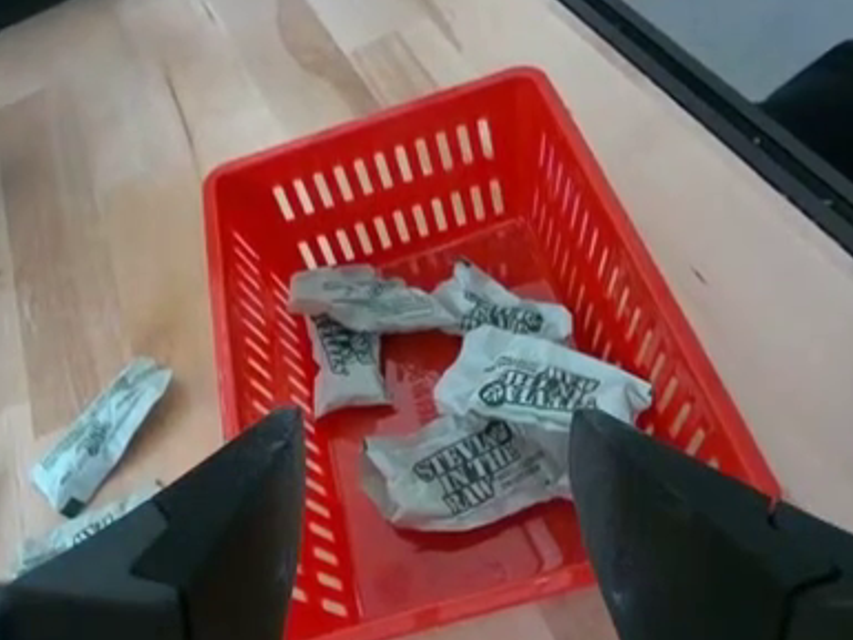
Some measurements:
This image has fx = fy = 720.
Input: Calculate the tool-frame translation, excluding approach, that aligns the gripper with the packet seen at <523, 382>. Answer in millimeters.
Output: right: 32, down: 31
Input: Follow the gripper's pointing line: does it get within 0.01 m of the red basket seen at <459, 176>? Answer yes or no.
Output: no
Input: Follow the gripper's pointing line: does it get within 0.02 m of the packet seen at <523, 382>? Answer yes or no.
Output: no
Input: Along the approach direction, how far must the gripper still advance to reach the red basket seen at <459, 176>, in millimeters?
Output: 148
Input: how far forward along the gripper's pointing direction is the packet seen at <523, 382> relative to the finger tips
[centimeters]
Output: 8.6
